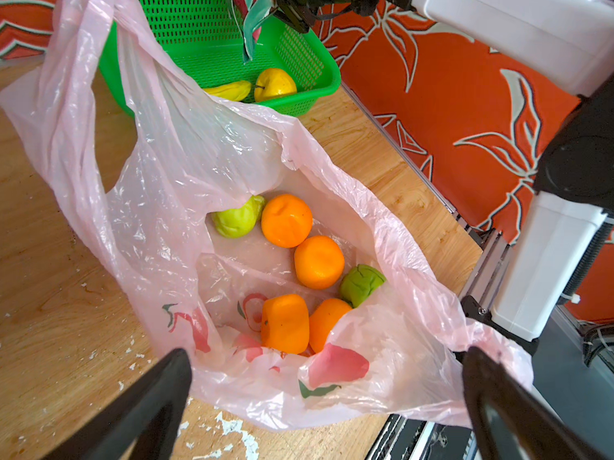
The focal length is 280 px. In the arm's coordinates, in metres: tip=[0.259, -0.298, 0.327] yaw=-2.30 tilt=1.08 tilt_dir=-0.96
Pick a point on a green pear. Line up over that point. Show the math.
Green pear: at (237, 218)
Going straight down, the gripper lands at: (260, 376)
Error right in the image ≈ -0.021 m
Error up in the image ≈ 0.185 m
Image right, in the arm's axes = (cos(yaw), sin(yaw)) = (cos(-2.30), sin(-2.30)) = (-0.666, -0.746)
Image up, in the arm's axes = (-sin(yaw), cos(yaw)) = (0.746, -0.666)
Move = error right * image right + error up * image up = -0.021 * (-0.666, -0.746) + 0.185 * (0.746, -0.666) = (0.152, -0.108) m
Goal = tip + move = (0.259, -0.298) + (0.152, -0.108) = (0.411, -0.406) m
Length of the move = sqrt(0.152^2 + (-0.108)^2) = 0.186 m
Lined up already (within 0.02 m)? 0.186 >= 0.02, so no
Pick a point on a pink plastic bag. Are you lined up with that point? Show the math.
Pink plastic bag: at (187, 146)
Going straight down, the gripper lands at: (260, 376)
Error right in the image ≈ -0.085 m
Error up in the image ≈ 0.185 m
Image right, in the arm's axes = (cos(yaw), sin(yaw)) = (cos(-2.30), sin(-2.30)) = (-0.666, -0.746)
Image up, in the arm's axes = (-sin(yaw), cos(yaw)) = (0.746, -0.666)
Move = error right * image right + error up * image up = -0.085 * (-0.666, -0.746) + 0.185 * (0.746, -0.666) = (0.195, -0.060) m
Goal = tip + move = (0.259, -0.298) + (0.195, -0.060) = (0.454, -0.358) m
Length of the move = sqrt(0.195^2 + (-0.060)^2) = 0.204 m
Lined up (within 0.02 m)? 0.204 >= 0.02, so no
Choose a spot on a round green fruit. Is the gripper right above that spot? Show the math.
Round green fruit: at (362, 282)
Going straight down, the gripper lands at: (260, 376)
Error right in the image ≈ 0.165 m
Error up in the image ≈ 0.119 m
Image right, in the arm's axes = (cos(yaw), sin(yaw)) = (cos(-2.30), sin(-2.30)) = (-0.666, -0.746)
Image up, in the arm's axes = (-sin(yaw), cos(yaw)) = (0.746, -0.666)
Move = error right * image right + error up * image up = 0.165 * (-0.666, -0.746) + 0.119 * (0.746, -0.666) = (-0.021, -0.202) m
Goal = tip + move = (0.259, -0.298) + (-0.021, -0.202) = (0.238, -0.500) m
Length of the move = sqrt((-0.021)^2 + (-0.202)^2) = 0.203 m
Lined up (within 0.02 m)? 0.203 >= 0.02, so no
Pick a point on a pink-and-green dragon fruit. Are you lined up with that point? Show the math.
Pink-and-green dragon fruit: at (253, 0)
Going straight down, the gripper lands at: (260, 376)
Error right in the image ≈ -0.057 m
Error up in the image ≈ 0.418 m
Image right, in the arm's axes = (cos(yaw), sin(yaw)) = (cos(-2.30), sin(-2.30)) = (-0.666, -0.746)
Image up, in the arm's axes = (-sin(yaw), cos(yaw)) = (0.746, -0.666)
Move = error right * image right + error up * image up = -0.057 * (-0.666, -0.746) + 0.418 * (0.746, -0.666) = (0.350, -0.236) m
Goal = tip + move = (0.259, -0.298) + (0.350, -0.236) = (0.609, -0.534) m
Length of the move = sqrt(0.350^2 + (-0.236)^2) = 0.422 m
Lined up (within 0.02 m)? 0.422 >= 0.02, so no
